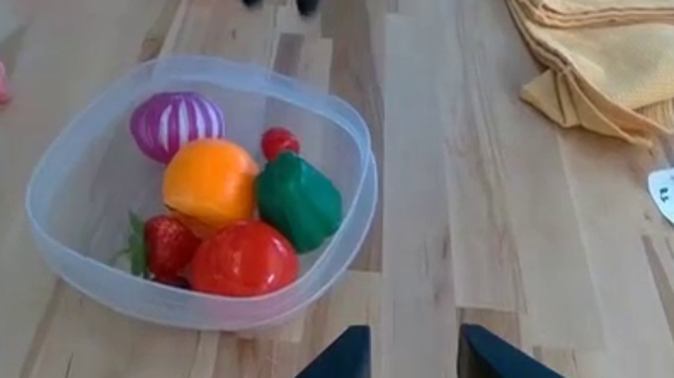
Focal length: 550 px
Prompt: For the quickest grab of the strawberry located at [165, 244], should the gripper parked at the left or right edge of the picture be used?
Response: left

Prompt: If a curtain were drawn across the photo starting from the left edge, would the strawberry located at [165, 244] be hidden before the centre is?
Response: yes

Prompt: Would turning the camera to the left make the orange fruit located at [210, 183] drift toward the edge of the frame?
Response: no

